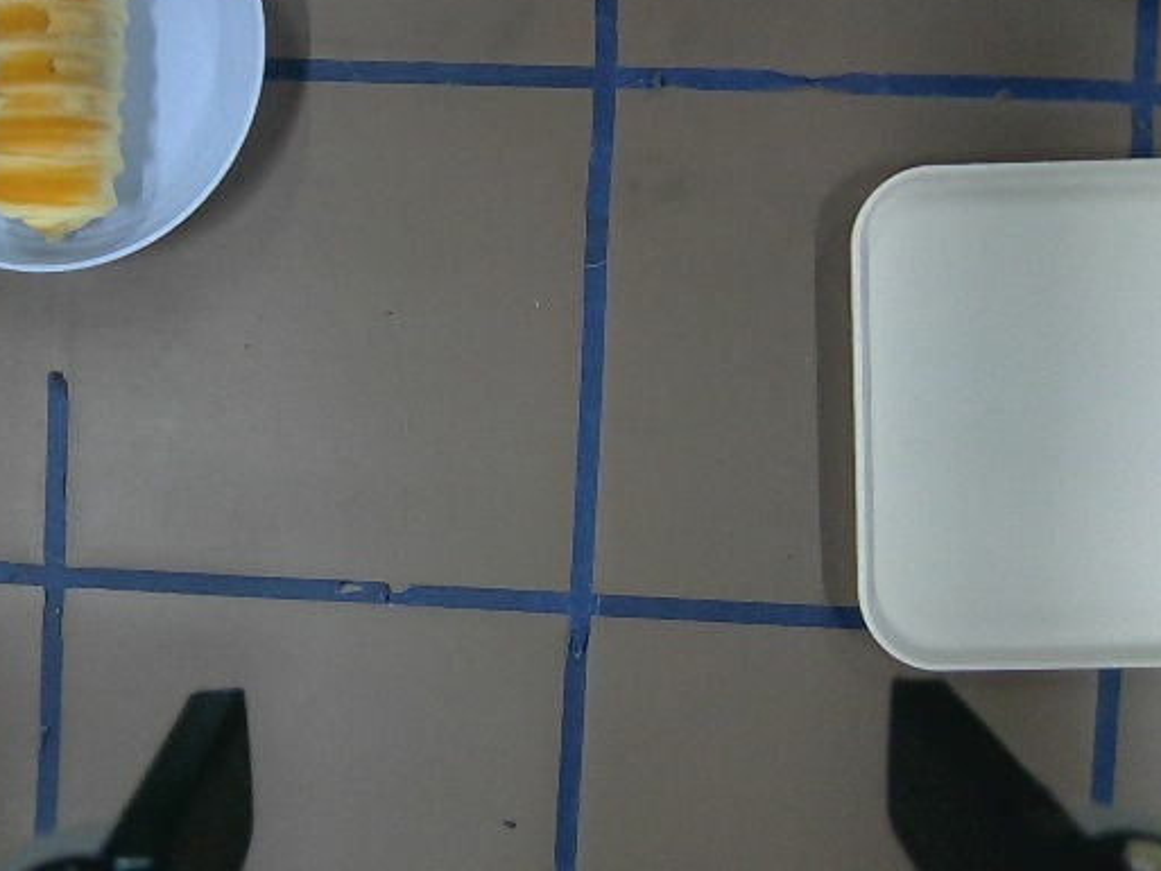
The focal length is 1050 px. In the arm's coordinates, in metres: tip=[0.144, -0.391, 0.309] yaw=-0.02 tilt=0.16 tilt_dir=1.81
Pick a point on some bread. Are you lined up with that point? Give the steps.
Bread: pixel (44, 10)
Going straight down, the gripper lands at: (544, 485)
Error right in the picture ≈ -0.204 m
Error up in the picture ≈ 0.207 m
Picture right, in the arm's axes = (cos(yaw), sin(yaw)) = (cos(-0.02), sin(-0.02)) = (1.000, -0.020)
Picture up, in the arm's axes = (-sin(yaw), cos(yaw)) = (0.020, 1.000)
Move = error right × picture right + error up × picture up = -0.204 × (1.000, -0.020) + 0.207 × (0.020, 1.000) = (-0.200, 0.211) m
Goal = tip + move = (0.144, -0.391) + (-0.200, 0.211) = (-0.056, -0.180) m
Length of the move = √((-0.200)² + 0.211²) = 0.291 m
Lined up (within 0.02 m)? 0.291 ≥ 0.02, so no
